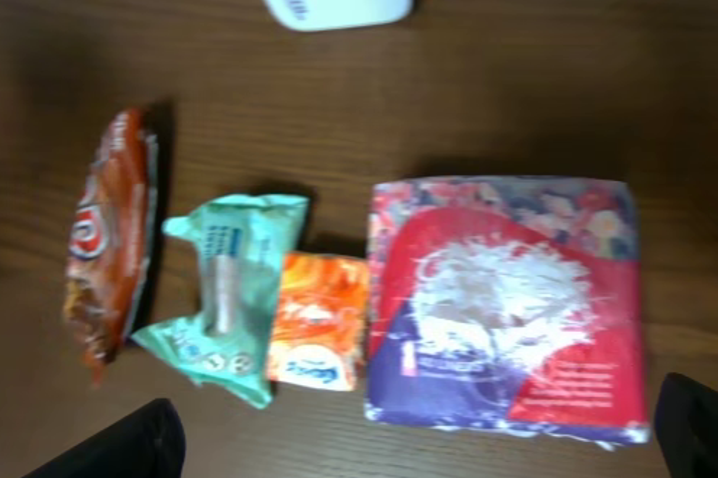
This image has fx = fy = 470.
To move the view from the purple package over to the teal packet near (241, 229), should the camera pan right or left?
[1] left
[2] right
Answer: 1
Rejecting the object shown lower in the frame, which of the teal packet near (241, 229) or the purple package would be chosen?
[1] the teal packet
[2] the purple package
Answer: 1
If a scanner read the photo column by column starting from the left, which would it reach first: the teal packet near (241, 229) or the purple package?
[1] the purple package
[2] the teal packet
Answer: 2
